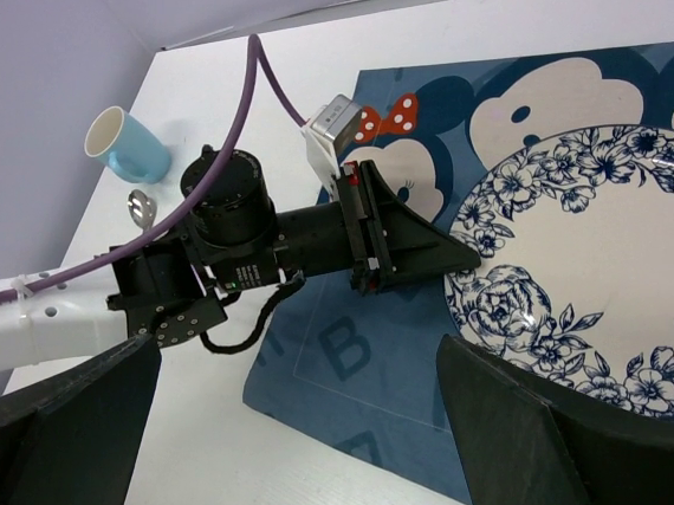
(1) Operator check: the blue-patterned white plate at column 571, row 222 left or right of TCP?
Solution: right
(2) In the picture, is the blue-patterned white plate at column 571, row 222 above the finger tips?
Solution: yes
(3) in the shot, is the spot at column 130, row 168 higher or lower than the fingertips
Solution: higher
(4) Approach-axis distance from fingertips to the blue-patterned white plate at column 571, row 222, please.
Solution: approximately 19.7 centimetres
